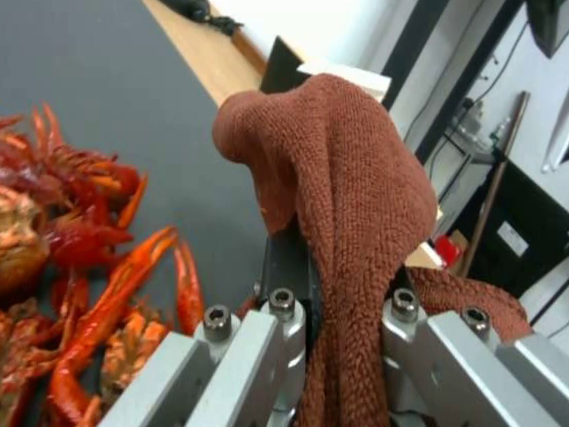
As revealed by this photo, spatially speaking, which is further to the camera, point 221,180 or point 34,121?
point 221,180

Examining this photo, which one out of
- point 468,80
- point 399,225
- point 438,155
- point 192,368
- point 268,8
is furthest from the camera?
point 438,155

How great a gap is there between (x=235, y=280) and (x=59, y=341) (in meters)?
0.13

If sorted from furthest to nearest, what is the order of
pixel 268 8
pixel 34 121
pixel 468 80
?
1. pixel 468 80
2. pixel 268 8
3. pixel 34 121

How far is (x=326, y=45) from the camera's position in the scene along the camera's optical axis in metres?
0.64

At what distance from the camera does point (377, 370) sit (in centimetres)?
8.8

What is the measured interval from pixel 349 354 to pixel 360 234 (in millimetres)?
29

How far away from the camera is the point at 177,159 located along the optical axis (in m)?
0.32

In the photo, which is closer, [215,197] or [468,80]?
[215,197]

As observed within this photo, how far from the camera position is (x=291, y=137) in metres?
0.13

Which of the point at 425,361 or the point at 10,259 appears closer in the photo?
the point at 425,361

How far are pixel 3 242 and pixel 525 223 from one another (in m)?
2.56

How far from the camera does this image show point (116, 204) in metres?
0.20

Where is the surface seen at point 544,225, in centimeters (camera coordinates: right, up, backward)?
(163.7, -5.8, -200.8)

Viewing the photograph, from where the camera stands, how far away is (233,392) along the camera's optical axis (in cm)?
6.4

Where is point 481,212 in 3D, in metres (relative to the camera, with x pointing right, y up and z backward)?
(1.328, 0.004, -2.166)

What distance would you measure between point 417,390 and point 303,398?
0.03 meters

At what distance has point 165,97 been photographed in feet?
1.28

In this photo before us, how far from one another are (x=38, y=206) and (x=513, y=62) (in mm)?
2495

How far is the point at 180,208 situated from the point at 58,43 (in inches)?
7.86

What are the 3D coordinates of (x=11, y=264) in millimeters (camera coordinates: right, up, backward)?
(-104, -15, -129)

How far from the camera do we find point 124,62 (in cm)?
39.2

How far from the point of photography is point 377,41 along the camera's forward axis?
0.73 meters
